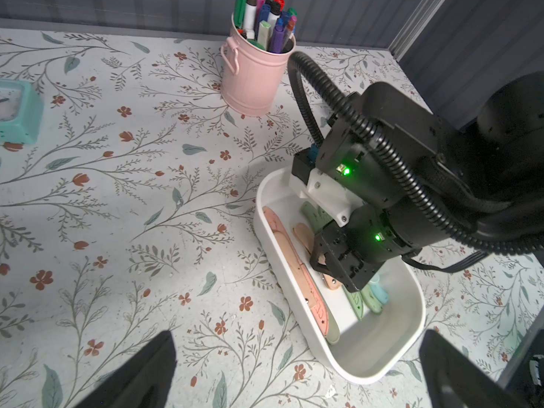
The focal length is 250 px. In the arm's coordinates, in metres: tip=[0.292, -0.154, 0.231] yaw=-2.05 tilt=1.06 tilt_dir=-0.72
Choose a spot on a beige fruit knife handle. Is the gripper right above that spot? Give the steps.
Beige fruit knife handle: pixel (303, 234)
Going straight down, the gripper lands at: (219, 355)
Offset right in the picture ≈ 0.096 m
Offset up in the picture ≈ 0.142 m
Picture right, in the arm's axes = (cos(yaw), sin(yaw)) = (cos(-2.05), sin(-2.05)) = (-0.461, -0.887)
Picture up, in the arm's axes = (-sin(yaw), cos(yaw)) = (0.887, -0.461)
Move = offset right × picture right + offset up × picture up = 0.096 × (-0.461, -0.887) + 0.142 × (0.887, -0.461) = (0.082, -0.151) m
New position = tip + move = (0.292, -0.154) + (0.082, -0.151) = (0.374, -0.305) m
Distance to move = √(0.082² + (-0.151)²) = 0.172 m
Lined up (within 0.02 m)? 0.172 ≥ 0.02, so no
